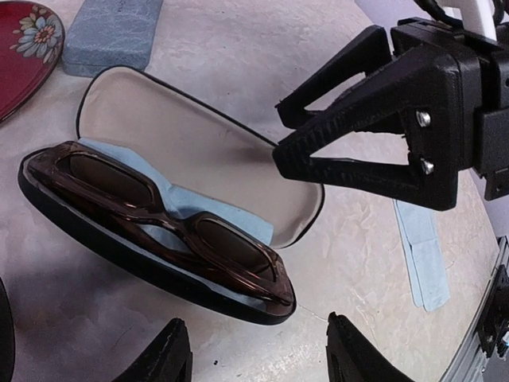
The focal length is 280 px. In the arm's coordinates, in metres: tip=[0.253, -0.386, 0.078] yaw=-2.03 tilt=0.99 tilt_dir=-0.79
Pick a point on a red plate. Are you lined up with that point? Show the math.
Red plate: pixel (30, 63)
Where the gripper would land if it went straight down: (205, 326)
Gap right in the picture ≈ -0.158 m
Gap up in the picture ≈ 0.156 m
Picture right, in the arm's axes = (cos(yaw), sin(yaw)) = (cos(-2.03), sin(-2.03)) = (-0.443, -0.896)
Picture up, in the arm's axes = (-sin(yaw), cos(yaw)) = (0.896, -0.443)
Move = gap right × picture right + gap up × picture up = -0.158 × (-0.443, -0.896) + 0.156 × (0.896, -0.443) = (0.210, 0.072) m
Target = tip + move = (0.253, -0.386) + (0.210, 0.072) = (0.463, -0.314) m
Distance to move = √(0.210² + 0.072²) = 0.222 m
Lined up (within 0.02 m)? 0.222 ≥ 0.02, so no
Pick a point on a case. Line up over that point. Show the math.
Case: pixel (211, 155)
Where the gripper would land if it went straight down: (205, 326)
Gap right in the picture ≈ -0.009 m (as if seen from straight overhead; perspective puts the point's pixel right of the landing spot)
Gap up in the picture ≈ 0.099 m
Picture right, in the arm's axes = (cos(yaw), sin(yaw)) = (cos(-2.03), sin(-2.03)) = (-0.443, -0.896)
Picture up, in the arm's axes = (-sin(yaw), cos(yaw)) = (0.896, -0.443)
Move = gap right × picture right + gap up × picture up = -0.009 × (-0.443, -0.896) + 0.099 × (0.896, -0.443) = (0.093, -0.036) m
Target = tip + move = (0.253, -0.386) + (0.093, -0.036) = (0.346, -0.422) m
Distance to move = √(0.093² + (-0.036)²) = 0.100 m
Lined up before the move (within 0.02 m)? 0.100 ≥ 0.02, so no
